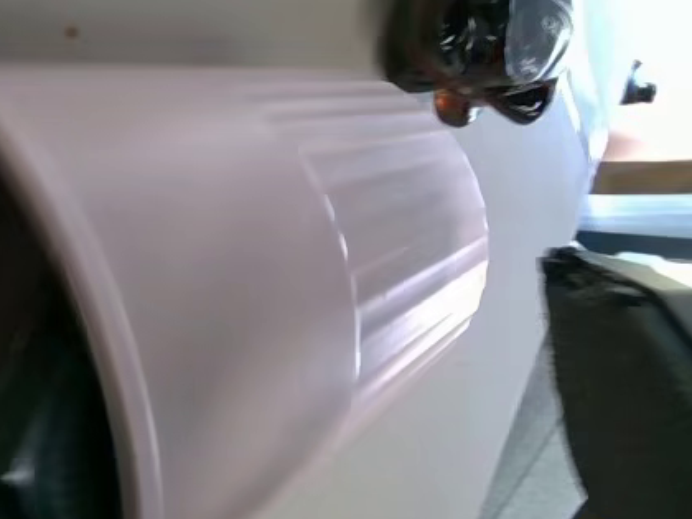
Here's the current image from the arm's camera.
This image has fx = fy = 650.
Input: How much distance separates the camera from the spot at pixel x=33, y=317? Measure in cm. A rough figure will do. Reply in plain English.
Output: Around 7cm.
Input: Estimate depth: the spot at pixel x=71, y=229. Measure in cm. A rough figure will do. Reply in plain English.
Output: The spot at pixel x=71, y=229 sits about 6cm away.
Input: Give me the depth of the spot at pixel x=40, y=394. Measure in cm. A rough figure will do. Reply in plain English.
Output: Roughly 6cm.
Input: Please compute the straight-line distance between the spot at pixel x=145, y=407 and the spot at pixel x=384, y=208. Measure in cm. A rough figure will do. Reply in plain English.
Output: They're about 6cm apart.
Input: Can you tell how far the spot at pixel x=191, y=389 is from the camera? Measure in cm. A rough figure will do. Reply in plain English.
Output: 7cm or so.
